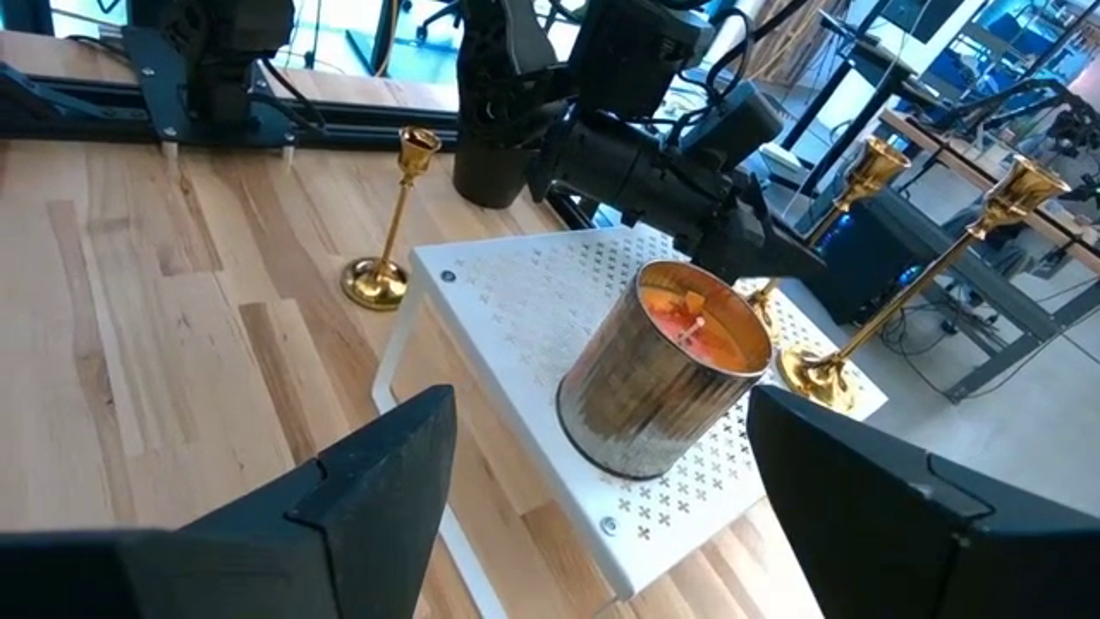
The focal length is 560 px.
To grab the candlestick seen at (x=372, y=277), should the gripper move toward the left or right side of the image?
left
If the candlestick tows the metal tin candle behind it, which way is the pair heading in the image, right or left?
left
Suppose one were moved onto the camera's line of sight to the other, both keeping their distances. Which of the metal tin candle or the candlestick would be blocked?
the candlestick
